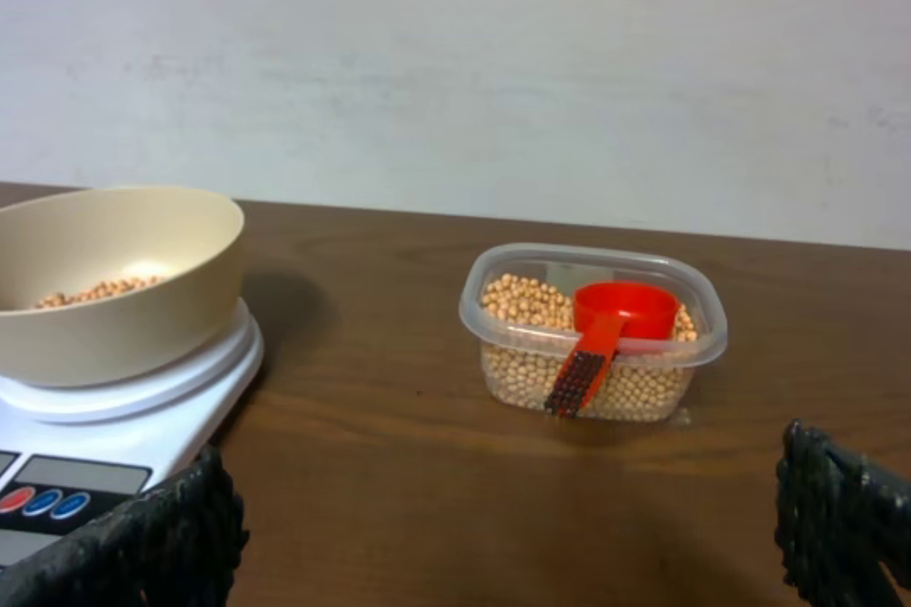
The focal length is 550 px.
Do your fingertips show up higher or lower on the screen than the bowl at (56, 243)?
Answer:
Lower.
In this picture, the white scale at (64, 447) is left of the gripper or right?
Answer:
Left.
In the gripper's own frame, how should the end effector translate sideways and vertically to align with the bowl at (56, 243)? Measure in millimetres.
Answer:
292 millimetres left, 44 millimetres down.
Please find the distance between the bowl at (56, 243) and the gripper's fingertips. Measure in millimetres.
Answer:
400 millimetres.
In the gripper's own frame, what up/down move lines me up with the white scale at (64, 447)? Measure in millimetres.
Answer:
117 millimetres down.
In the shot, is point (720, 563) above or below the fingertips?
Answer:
Below.
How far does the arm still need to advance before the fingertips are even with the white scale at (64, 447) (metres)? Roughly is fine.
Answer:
0.15 metres.
